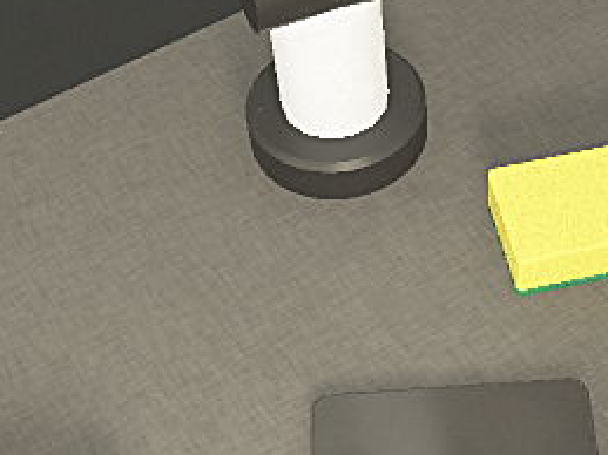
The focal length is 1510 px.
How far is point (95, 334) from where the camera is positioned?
0.90 meters

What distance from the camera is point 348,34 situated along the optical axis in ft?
2.85

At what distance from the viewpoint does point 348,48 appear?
875mm

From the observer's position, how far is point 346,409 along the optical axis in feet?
2.77

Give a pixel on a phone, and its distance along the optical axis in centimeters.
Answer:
[454, 449], 82.3 centimeters

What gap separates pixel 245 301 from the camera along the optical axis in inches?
35.72

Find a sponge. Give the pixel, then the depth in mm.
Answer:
(592, 216), 875 mm
